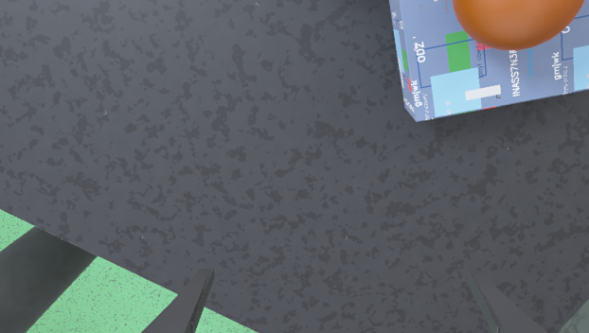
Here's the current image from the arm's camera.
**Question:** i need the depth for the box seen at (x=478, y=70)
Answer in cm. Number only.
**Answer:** 26.9

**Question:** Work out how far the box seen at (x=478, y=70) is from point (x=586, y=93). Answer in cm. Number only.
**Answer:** 11.3

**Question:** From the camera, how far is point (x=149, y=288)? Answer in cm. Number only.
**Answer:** 120.9

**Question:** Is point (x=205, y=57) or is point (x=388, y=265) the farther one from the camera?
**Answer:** point (x=388, y=265)

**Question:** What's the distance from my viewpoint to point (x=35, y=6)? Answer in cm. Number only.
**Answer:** 32.3

